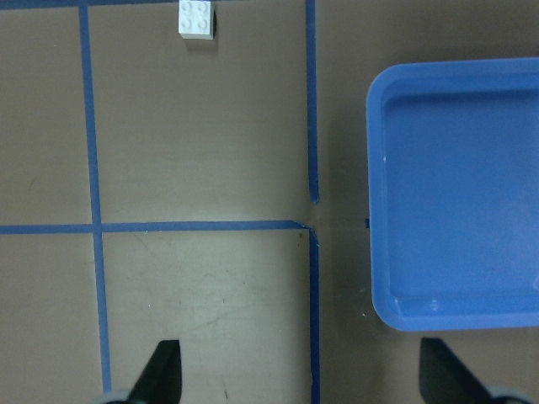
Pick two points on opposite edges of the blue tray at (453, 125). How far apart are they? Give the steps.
Physical size: about 26.8 cm
Opposite edges: (452, 62), (458, 328)
Size in the image = sqrt((458 - 452)^2 + (328 - 62)^2) = 266 px
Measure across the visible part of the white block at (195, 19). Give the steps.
Physical size: about 3.4 cm
Opposite edges: (178, 19), (212, 19)
Size in the image = 212 - 178 = 34 px
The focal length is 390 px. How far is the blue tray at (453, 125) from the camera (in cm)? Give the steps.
Distance = focal length * physical size / size in the image = 390 * 26.8 / 266 = 39.3 cm
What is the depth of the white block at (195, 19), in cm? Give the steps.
Distance = focal length * physical size / size in the image = 390 * 3.4 / 34 = 39.0 cm
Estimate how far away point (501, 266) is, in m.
0.427
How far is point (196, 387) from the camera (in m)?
0.454
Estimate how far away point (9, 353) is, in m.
0.457
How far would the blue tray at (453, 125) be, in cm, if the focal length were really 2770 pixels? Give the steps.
Distance = focal length * physical size / size in the image = 2770 * 26.8 / 266 = 279.1 cm
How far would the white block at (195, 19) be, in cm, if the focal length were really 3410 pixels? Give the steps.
Distance = focal length * physical size / size in the image = 3410 * 3.4 / 34 = 341.0 cm
